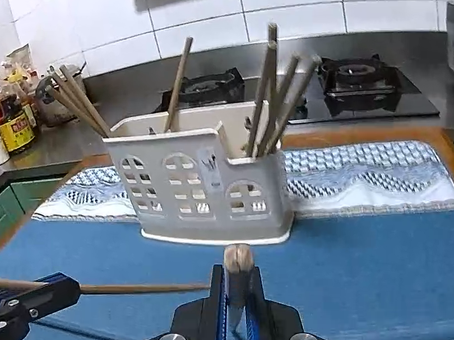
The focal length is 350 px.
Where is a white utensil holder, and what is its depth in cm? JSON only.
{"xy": [193, 186], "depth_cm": 36.1}
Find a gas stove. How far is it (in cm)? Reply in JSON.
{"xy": [361, 88], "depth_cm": 80.0}
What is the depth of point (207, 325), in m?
0.092
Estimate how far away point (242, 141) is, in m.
0.379
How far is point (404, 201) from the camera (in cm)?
38.6
